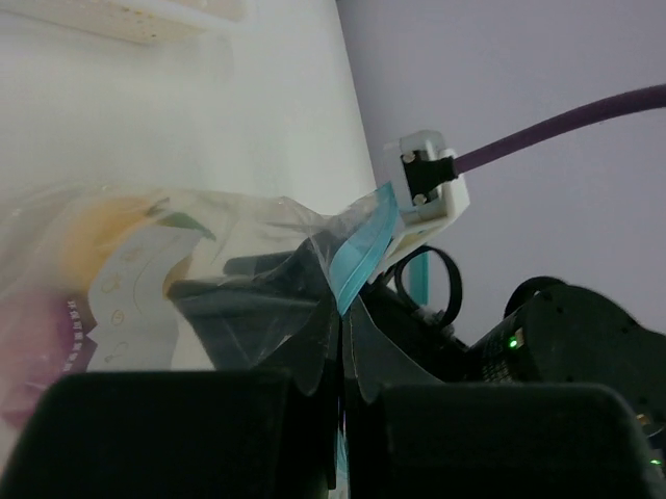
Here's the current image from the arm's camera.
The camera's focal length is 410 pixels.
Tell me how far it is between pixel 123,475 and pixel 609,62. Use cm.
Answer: About 69.7 centimeters.
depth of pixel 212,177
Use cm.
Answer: About 41.7 centimeters.
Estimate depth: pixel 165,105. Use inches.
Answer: About 15.2 inches.
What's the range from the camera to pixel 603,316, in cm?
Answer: About 15.1 centimeters.
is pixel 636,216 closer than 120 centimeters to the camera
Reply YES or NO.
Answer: YES.
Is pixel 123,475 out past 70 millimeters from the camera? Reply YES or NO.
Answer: NO.
